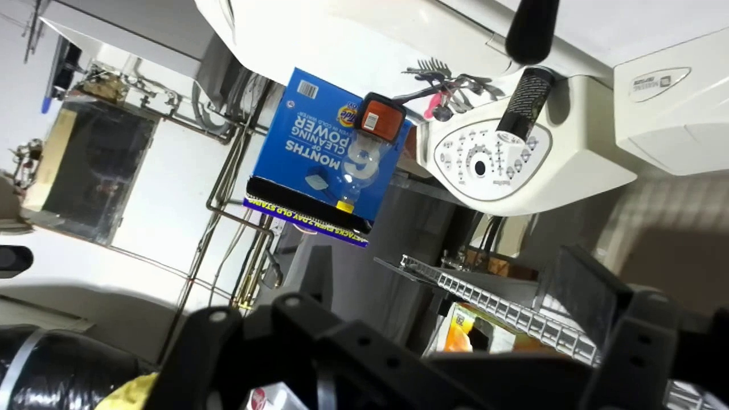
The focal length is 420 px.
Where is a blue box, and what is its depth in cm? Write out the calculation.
Position in the image: (320, 172)
Edge pixels: (302, 225), (353, 94)
Size in the image = √((353 − 302)² + (225 − 94)²) = 141 px
Physical size ≈ 31.5 cm
Distance = focal length × physical size ÷ size in the image = 420 × 31.5 ÷ 141 = 93.8 cm
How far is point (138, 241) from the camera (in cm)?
230.5
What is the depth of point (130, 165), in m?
2.31
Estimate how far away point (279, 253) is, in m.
2.00
